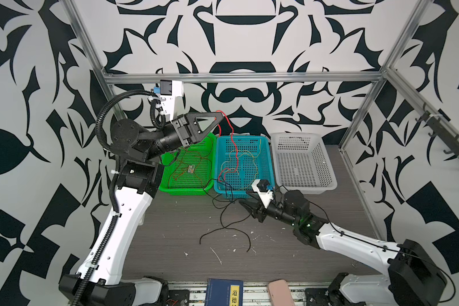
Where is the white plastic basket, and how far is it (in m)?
(302, 162), 1.163 m
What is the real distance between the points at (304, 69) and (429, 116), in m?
0.48
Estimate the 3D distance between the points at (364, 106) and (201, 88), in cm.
79.4
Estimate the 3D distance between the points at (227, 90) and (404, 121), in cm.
73.6
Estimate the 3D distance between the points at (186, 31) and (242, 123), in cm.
49.7
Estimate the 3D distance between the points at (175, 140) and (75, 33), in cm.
71.1
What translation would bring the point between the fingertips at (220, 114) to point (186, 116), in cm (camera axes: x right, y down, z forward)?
-7.3, 1.0, -2.5
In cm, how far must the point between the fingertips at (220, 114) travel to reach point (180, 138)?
10.8
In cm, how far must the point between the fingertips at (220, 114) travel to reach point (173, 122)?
11.1
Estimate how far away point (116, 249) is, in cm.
41.1
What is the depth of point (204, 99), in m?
1.06
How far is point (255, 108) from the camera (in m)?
1.11
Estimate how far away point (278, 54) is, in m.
0.90
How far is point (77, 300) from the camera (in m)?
0.35
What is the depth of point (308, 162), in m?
1.16
